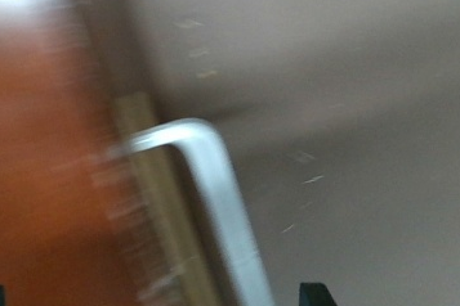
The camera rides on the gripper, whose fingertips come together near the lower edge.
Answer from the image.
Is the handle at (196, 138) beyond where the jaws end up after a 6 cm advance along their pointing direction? yep
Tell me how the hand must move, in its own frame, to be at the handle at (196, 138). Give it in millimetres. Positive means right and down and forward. +16, -42, +93
